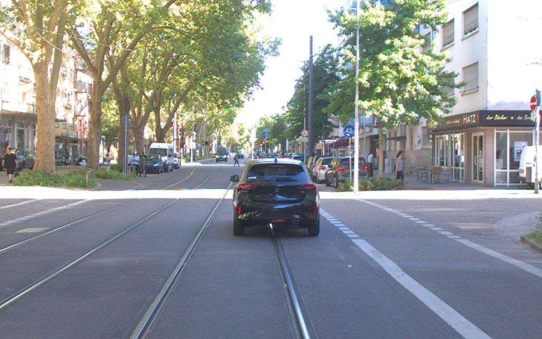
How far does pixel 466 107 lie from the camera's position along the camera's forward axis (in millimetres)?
36883

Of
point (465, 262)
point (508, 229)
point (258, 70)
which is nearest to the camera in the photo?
point (465, 262)

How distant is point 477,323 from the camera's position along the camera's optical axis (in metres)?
6.97

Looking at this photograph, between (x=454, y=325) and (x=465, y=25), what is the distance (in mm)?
32601

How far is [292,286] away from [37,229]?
8187 millimetres

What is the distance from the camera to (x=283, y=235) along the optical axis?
14026mm

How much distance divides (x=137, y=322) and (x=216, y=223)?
9649 millimetres

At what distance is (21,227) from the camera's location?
51.8 ft

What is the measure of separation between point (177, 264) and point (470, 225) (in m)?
8.07

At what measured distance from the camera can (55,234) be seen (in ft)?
46.8

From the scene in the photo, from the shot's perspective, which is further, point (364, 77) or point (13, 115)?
point (13, 115)

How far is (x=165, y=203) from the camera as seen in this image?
940 inches

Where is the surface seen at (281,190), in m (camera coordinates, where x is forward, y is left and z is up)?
(13.36, -0.19, -0.37)

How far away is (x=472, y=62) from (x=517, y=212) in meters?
17.6

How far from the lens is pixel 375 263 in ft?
34.7

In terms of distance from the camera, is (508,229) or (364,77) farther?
(364,77)

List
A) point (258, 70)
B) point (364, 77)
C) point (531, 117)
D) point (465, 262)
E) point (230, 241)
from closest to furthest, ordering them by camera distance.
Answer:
1. point (465, 262)
2. point (230, 241)
3. point (531, 117)
4. point (364, 77)
5. point (258, 70)

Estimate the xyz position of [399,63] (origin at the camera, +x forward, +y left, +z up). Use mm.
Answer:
(34254, -6065, 4799)

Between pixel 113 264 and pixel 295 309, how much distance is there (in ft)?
12.3

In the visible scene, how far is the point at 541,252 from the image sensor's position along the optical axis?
40.1 ft

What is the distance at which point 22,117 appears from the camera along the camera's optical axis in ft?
217

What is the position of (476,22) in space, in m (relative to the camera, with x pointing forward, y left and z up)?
(35.53, -10.12, 6.90)
